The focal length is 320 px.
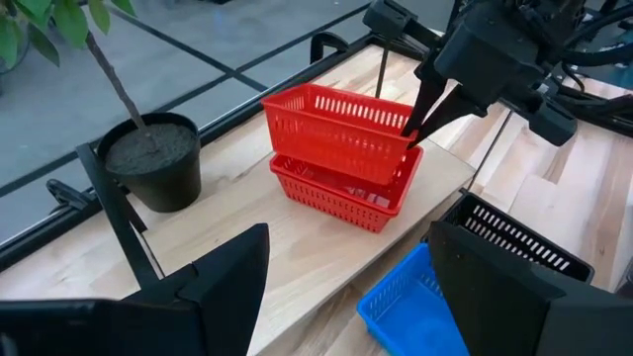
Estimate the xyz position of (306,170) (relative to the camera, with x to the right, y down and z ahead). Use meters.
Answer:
(-0.018, -0.014, 0.421)

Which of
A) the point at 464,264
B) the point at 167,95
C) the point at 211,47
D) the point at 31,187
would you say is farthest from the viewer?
the point at 211,47

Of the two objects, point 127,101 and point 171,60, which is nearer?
point 127,101

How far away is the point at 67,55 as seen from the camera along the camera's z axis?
2.400 meters

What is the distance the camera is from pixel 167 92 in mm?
2067

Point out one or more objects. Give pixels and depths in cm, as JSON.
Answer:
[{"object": "tilted red basket", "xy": [342, 133], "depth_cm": 32.0}, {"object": "shelf", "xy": [297, 237], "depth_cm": 38.3}]

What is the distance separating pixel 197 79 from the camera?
2177 mm

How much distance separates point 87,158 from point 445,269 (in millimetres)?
290

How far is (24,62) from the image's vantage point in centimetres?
230.7

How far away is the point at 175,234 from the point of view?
38.8 cm

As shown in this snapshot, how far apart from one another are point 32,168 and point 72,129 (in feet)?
1.049

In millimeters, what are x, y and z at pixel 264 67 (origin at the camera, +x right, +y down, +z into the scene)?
(-396, -817, 2302)

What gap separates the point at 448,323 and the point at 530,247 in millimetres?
141

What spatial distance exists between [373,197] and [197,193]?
9.97 inches

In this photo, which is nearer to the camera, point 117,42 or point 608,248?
point 608,248

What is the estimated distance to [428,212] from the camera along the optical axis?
16.44 inches

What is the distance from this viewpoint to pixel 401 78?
707 mm

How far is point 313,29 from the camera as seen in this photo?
277.0 cm
